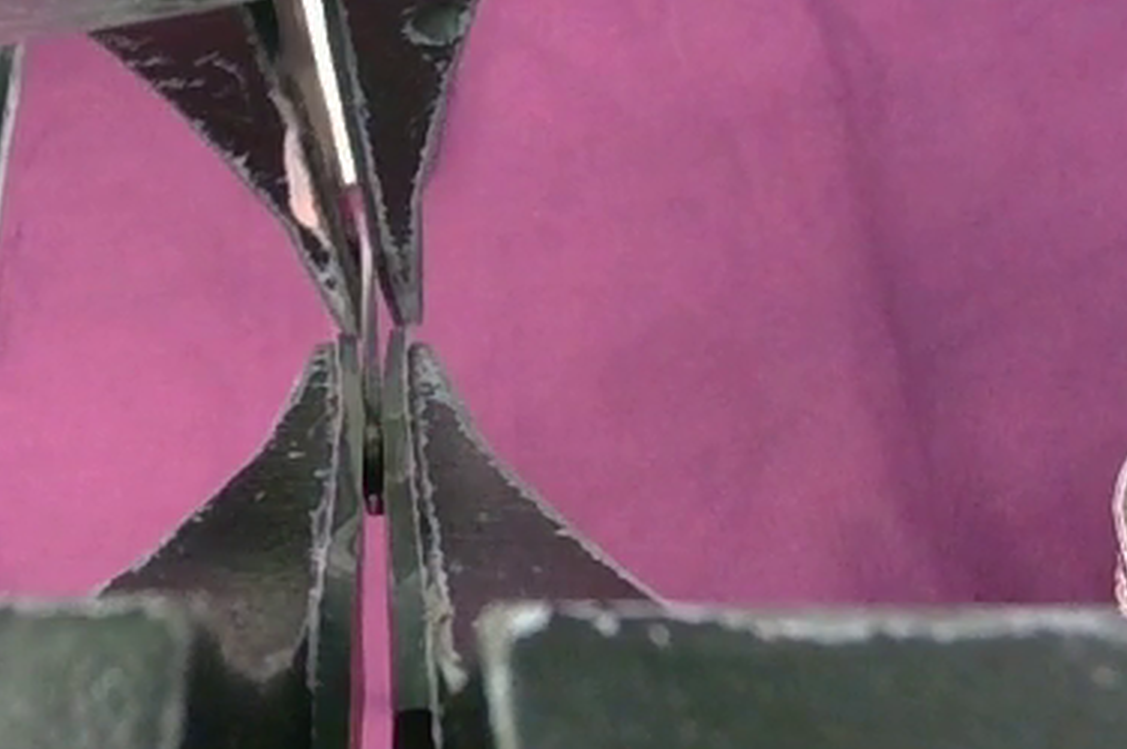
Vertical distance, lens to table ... 14 inches
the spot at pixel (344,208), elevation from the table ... 8 inches
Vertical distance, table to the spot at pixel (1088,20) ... 0 inches
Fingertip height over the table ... 9 inches
